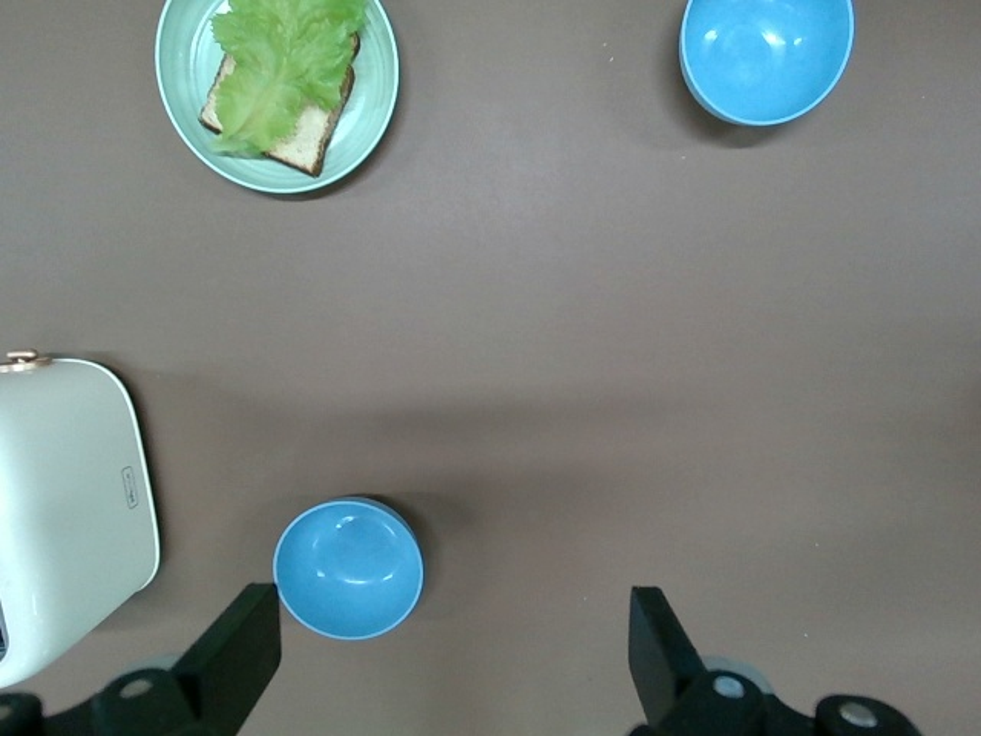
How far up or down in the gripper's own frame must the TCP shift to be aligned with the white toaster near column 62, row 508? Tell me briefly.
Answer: It's 6.4 cm down in the gripper's frame.
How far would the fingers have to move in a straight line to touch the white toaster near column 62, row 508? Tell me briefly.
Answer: approx 42.8 cm
